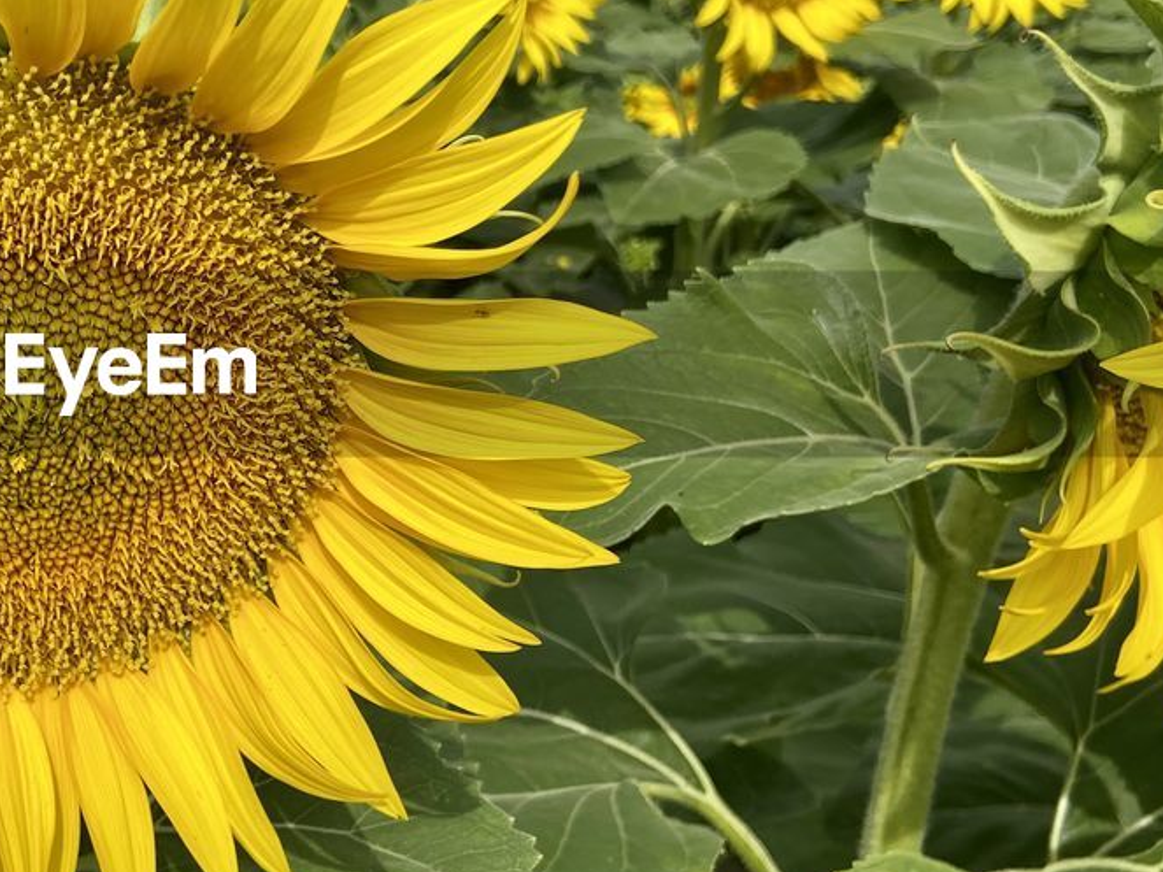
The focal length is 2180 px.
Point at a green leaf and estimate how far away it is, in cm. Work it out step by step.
Location: (793, 381)
Opposite edges: (574, 516), (1009, 297)
Span in the image = √((1009 - 574)² + (516 - 297)²) = 487 px
Actual span ≈ 12.7 cm
Distance from the camera = focal length · actual span / span in the image = 2180 · 12.7 / 487 = 56.9 cm
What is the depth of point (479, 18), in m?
0.42
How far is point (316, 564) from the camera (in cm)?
47.3
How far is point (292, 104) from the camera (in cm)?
43.3
